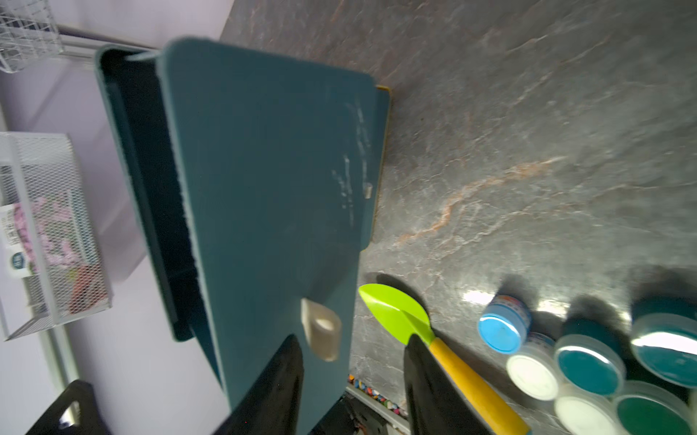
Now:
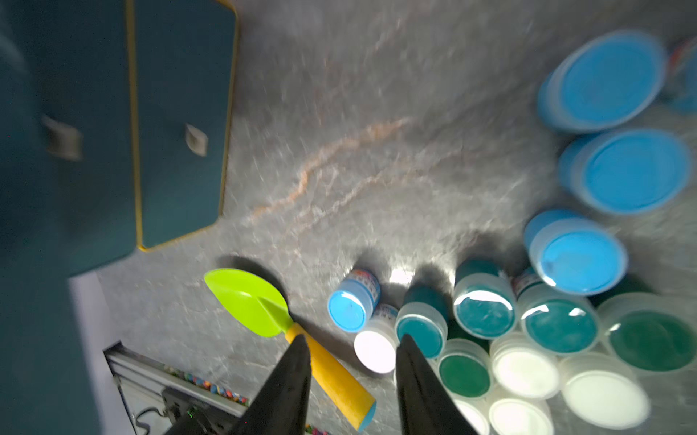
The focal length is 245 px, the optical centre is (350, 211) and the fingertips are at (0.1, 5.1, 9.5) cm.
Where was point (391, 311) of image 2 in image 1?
[545, 340]
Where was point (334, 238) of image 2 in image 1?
[478, 264]
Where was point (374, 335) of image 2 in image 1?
[530, 361]
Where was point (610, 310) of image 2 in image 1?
out of view
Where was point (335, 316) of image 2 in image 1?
[486, 336]
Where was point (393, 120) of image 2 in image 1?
[542, 160]
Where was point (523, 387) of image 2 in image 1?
out of view
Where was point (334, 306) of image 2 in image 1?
[484, 327]
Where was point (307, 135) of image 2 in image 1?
[450, 176]
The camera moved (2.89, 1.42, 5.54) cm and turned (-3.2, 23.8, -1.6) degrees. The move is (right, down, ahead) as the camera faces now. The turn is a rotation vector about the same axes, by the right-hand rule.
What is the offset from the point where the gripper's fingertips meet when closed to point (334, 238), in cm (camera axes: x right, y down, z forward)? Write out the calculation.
Match in image 1: (478, 264)
Lens distortion: small
Without the rotation = (478, 264) rotated by (3.2, -23.8, 1.6) degrees = (364, 246)
Disparity in x = 364 - 334 = 30 px
Pixels from centre = 364 - 350 = 14 px
Depth = (focal length * move right - pixels from centre * move ahead) / disparity = (245 * 2.89 - 14 * 5.54) / 30 = (708.05 - 77.56) / 30 = 630.49 / 30 = 21.0 cm
Right of the camera = (x - centre x) * depth / focal length = (334 - 350) * 21.0 / 245 = -1.4 cm
Down from the camera = (y - centre y) * depth / focal length = (238 - 211) * 21.0 / 245 = 2.3 cm
From the fingertips = (right, down, depth) - fingertips = (-1.4, 2.3, 21.0) - (0.1, 5.1, 9.5) = (-1.5, -2.8, 11.5) cm
Between the fingers? no
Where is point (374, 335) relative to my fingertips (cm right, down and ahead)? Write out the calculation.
Match in image 1: (530, 361)
Lens distortion: small
Without the rotation = (530, 361) rotated by (3.2, -23.8, 1.6) degrees = (399, 322)
Disparity in x = 399 - 374 = 25 px
Pixels from centre = 399 - 350 = 49 px
Depth = (focal length * move right - pixels from centre * move ahead) / disparity = (245 * 2.89 - 49 * 5.54) / 25 = (708.05 - 271.46) / 25 = 436.59 / 25 = 17.5 cm
Right of the camera: about 1.7 cm
Down from the camera: about 8.2 cm
From the fingertips = (right, down, depth) - fingertips = (1.7, 8.2, 17.5) - (0.1, 5.1, 9.5) = (1.6, 3.1, 8.0) cm
Between the fingers? no
